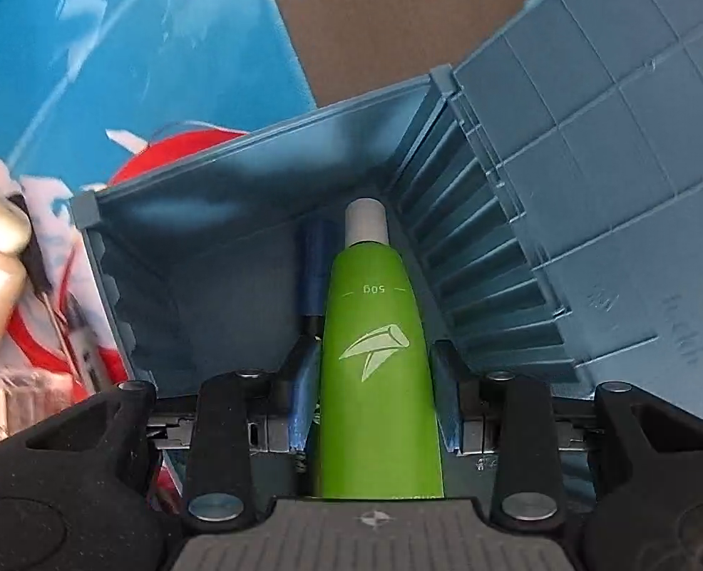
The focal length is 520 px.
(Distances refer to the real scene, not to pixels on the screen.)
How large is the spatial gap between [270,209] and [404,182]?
0.176ft

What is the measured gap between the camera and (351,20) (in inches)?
9.92

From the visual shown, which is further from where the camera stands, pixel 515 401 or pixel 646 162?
pixel 646 162

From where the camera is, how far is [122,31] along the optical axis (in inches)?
9.20

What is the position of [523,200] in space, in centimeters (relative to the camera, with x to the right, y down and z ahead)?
(4.7, -2.2, 13.8)

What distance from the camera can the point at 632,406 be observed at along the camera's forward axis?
7.9 cm

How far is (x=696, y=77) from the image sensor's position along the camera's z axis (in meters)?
0.093

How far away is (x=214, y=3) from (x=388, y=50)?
9.5 cm

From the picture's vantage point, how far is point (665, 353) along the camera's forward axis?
0.388 ft

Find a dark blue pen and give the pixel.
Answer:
(316, 273)

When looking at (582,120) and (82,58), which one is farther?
(82,58)

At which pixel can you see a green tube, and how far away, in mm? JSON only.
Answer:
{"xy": [373, 358], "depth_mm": 123}

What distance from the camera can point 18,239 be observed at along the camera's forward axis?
0.622 feet

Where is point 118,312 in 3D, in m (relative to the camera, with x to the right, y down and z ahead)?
(-0.059, 0.008, 0.127)

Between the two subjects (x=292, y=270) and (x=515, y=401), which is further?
(x=292, y=270)

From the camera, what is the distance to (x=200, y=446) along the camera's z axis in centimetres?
7.2

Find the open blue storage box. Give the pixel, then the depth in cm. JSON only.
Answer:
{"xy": [249, 180], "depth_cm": 16.0}

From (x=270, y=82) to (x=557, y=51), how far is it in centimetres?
15.7

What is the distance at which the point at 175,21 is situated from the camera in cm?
23.8

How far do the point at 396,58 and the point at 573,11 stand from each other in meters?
0.154
